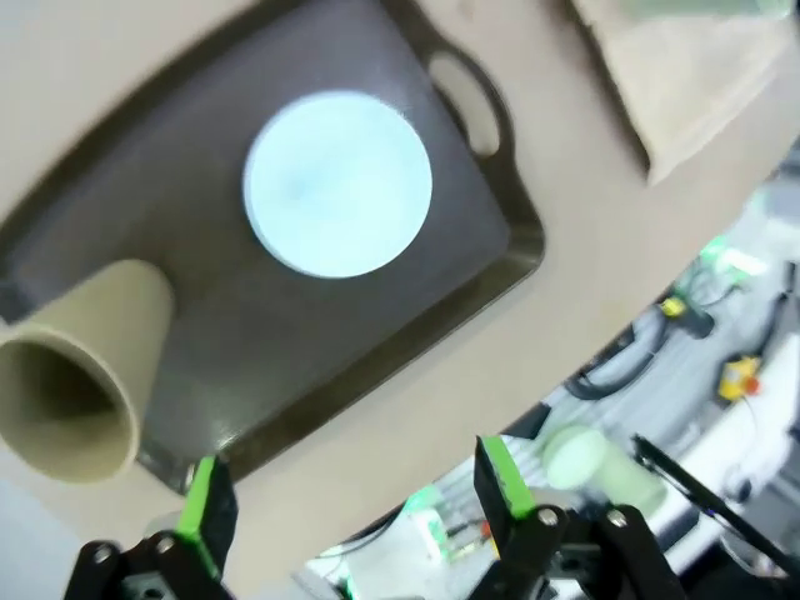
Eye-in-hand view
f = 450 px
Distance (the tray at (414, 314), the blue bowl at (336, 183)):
14.4 cm
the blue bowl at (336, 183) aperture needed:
11.7 cm
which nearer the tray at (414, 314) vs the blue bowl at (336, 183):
the blue bowl
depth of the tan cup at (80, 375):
24.1 cm
